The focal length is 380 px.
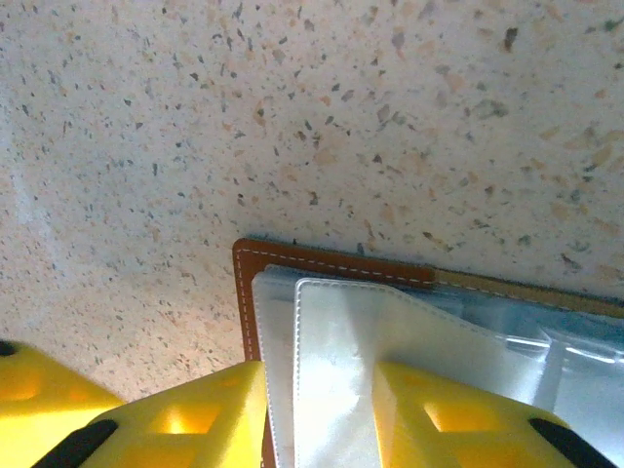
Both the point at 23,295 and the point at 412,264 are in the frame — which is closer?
the point at 412,264

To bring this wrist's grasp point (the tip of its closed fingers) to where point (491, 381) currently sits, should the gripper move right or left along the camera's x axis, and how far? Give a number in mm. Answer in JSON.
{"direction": "right", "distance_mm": 38}

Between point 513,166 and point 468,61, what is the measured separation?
21 mm

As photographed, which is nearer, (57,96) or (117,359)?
(57,96)

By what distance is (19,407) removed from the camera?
3.62 inches

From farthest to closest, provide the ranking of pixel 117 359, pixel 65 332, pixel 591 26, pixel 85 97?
1. pixel 65 332
2. pixel 117 359
3. pixel 85 97
4. pixel 591 26

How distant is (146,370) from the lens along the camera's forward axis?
0.174m

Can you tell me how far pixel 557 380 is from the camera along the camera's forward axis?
7.8 centimetres

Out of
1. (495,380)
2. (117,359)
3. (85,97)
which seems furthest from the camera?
(117,359)

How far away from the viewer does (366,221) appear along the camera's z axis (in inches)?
3.65

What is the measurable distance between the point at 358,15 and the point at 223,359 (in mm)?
119

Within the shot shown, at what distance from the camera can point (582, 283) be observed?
0.074m

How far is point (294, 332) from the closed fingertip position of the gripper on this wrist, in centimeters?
1.3

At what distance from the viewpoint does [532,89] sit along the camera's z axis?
0.221 feet

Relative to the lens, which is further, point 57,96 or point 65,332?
point 65,332

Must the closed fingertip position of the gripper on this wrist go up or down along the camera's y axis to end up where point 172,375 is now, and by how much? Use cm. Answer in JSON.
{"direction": "down", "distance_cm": 2.5}

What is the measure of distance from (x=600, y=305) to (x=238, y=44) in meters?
0.098

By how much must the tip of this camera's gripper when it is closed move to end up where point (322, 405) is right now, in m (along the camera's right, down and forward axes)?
(0.001, 0.012, 0.012)

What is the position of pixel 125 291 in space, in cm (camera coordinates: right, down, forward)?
(-7.9, 2.2, 16.0)

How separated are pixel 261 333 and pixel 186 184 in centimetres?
5.2

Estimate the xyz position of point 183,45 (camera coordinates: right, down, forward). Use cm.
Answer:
(-3.5, -5.2, 10.1)

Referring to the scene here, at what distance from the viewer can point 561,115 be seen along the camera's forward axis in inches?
2.62

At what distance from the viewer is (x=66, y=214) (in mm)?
162

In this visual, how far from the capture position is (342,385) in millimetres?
101

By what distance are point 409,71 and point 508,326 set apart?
5.7 centimetres

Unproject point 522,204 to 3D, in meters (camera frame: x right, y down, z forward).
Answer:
(0.041, -0.007, 0.075)

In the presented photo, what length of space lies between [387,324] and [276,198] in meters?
0.044
